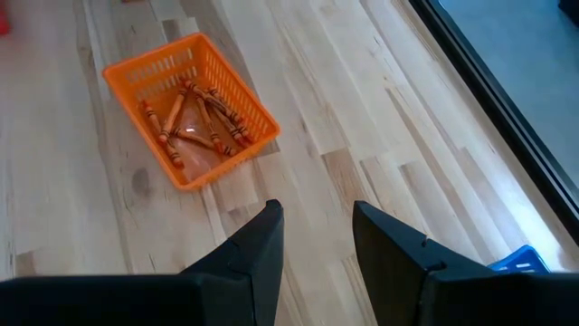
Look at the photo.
Wrist image vertical direction from the tool axis for the blue basket located at column 523, row 262: down
tool-frame planar TCP move to the orange basket located at column 141, row 78 (meters): 0.176 left; 0.031 up
the blue basket located at column 523, row 262 ahead of fingertips along the gripper's pointing direction (meters): 0.142
the blue basket located at column 523, row 262 left/right of gripper: right
remaining stroke from the fingertips to the orange basket located at column 141, row 78 (meters): 0.229
